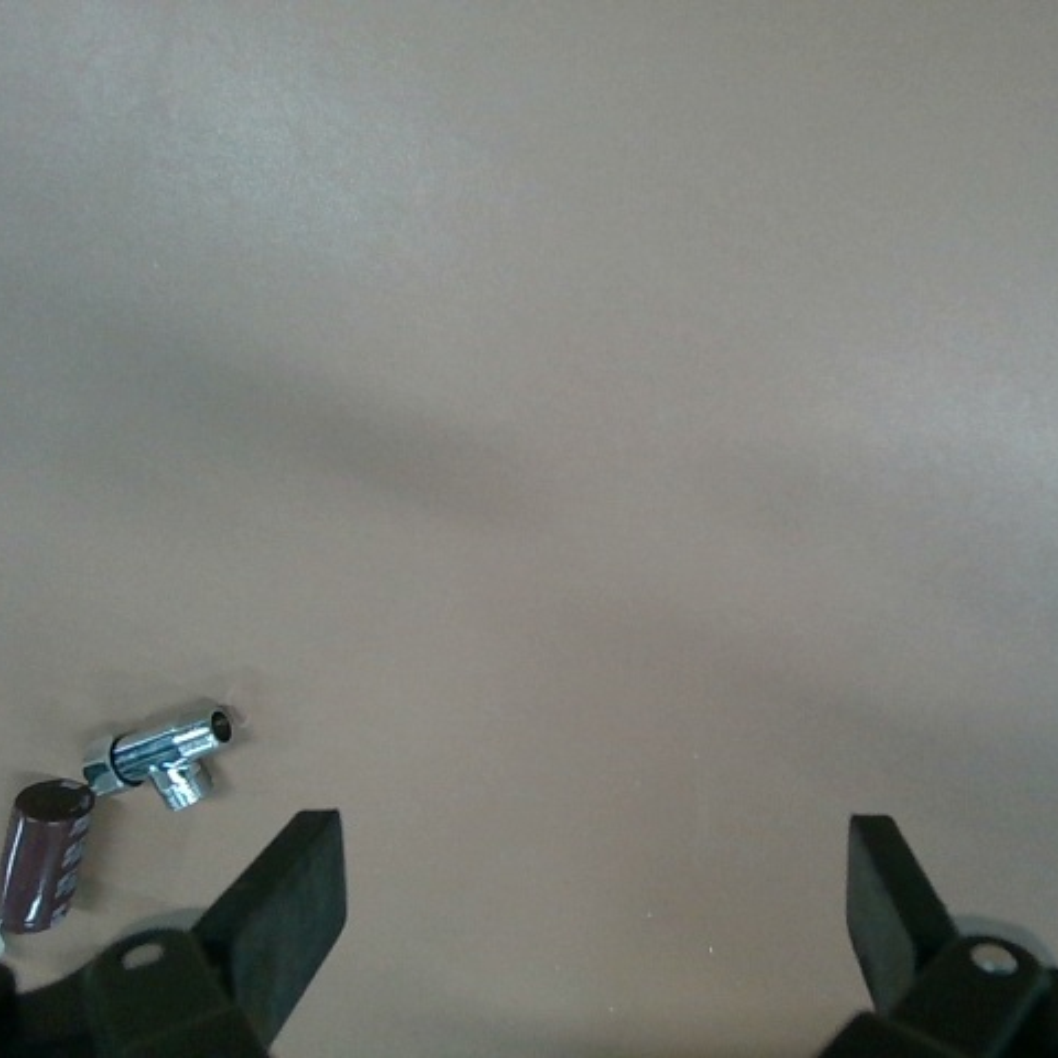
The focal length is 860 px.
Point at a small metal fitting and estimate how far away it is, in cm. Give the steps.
Location: (164, 754)
Edge pixels: (95, 791), (231, 740)
Apparent span = √((231 − 95)² + (791 − 740)²) = 145 px
Physical span ≈ 6.1 cm
Depth = focal length × physical span ÷ apparent span = 860 × 6.1 ÷ 145 = 36.2 cm
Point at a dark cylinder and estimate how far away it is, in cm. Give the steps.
Location: (51, 814)
Edge pixels: (26, 930), (58, 782)
Apparent span = √((58 − 26)² + (930 − 782)²) = 151 px
Physical span ≈ 6.5 cm
Depth = focal length × physical span ÷ apparent span = 860 × 6.5 ÷ 151 = 37.0 cm
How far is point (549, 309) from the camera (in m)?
0.34
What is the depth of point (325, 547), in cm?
36.1
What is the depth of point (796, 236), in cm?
33.4
